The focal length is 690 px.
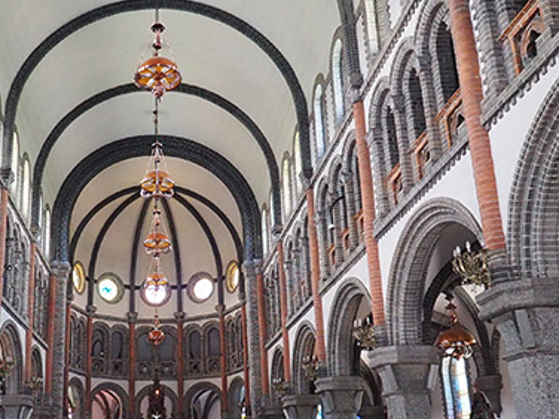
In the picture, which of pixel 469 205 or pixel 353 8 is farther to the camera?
pixel 353 8

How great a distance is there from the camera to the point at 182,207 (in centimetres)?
3531

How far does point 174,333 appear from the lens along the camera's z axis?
34.0m

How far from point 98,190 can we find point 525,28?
2454cm

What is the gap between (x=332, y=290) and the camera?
16943 millimetres

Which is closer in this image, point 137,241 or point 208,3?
point 208,3

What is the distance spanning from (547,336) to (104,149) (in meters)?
22.9

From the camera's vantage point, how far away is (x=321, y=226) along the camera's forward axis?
62.0ft

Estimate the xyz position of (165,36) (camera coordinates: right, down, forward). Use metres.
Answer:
(-3.75, -5.47, 22.25)

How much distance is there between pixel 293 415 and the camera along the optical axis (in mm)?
19772

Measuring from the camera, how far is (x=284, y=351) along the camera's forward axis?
21982 millimetres

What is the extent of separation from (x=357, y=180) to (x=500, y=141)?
6.77 metres

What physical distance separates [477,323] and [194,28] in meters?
11.9

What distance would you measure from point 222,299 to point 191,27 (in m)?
15.5

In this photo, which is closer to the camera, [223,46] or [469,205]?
[469,205]

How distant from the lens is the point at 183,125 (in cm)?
2785

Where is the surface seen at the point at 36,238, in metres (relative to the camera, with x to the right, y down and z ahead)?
(-8.69, 1.02, 23.42)

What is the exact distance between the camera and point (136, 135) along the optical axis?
1131 inches

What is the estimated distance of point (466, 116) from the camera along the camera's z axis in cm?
1009

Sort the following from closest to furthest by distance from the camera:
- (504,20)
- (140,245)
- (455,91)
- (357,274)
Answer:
(504,20) → (455,91) → (357,274) → (140,245)

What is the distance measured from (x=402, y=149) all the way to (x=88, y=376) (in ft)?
73.5

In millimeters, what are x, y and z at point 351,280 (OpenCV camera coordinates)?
(1472, 1589, 15450)

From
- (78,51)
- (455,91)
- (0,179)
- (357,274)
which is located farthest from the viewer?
(78,51)
